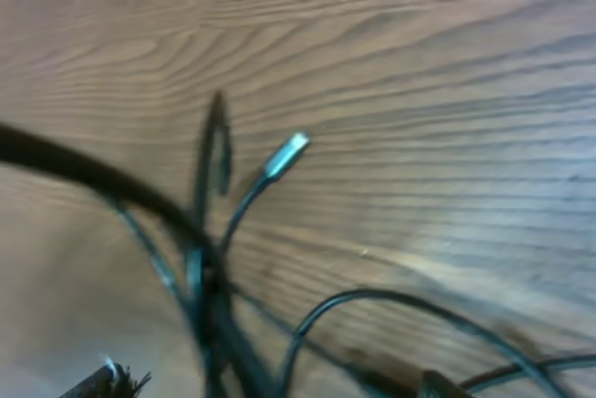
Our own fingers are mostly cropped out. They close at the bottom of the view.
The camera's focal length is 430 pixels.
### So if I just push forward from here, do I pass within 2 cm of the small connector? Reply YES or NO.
YES

